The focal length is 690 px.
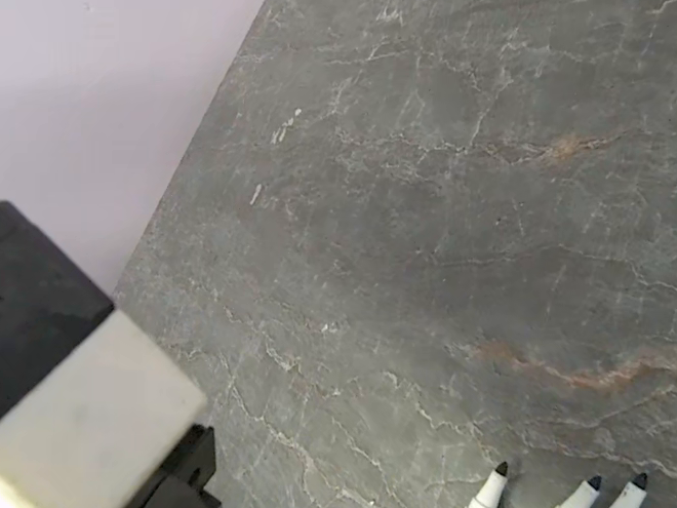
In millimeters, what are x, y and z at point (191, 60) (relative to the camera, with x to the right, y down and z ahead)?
(-145, -179, 684)

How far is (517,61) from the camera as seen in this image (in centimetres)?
39.2

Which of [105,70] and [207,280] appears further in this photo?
[105,70]

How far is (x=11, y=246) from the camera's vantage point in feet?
0.339

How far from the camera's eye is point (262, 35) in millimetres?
647

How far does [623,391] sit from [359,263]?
0.606 feet

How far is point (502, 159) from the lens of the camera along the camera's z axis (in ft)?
1.225

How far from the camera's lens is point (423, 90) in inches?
17.49

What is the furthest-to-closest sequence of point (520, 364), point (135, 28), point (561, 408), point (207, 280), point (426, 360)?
point (135, 28) → point (207, 280) → point (426, 360) → point (520, 364) → point (561, 408)

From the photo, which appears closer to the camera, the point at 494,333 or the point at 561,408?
the point at 561,408

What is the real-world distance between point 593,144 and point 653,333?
3.77 inches

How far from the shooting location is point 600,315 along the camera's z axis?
29.9 cm

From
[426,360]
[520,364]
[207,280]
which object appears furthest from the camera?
[207,280]

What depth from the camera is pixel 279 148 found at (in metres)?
0.550

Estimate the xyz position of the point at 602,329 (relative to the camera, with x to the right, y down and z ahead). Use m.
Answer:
(0.113, 0.031, 0.297)

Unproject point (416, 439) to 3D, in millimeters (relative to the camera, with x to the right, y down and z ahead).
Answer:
(40, 88, 348)

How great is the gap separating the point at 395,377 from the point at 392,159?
137 mm

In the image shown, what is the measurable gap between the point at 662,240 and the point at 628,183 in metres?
0.033

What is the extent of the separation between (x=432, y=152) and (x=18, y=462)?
348mm

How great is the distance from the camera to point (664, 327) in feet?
0.912

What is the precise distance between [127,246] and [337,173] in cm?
33.7

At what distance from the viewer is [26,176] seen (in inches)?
25.78

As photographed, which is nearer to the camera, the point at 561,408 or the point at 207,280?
the point at 561,408
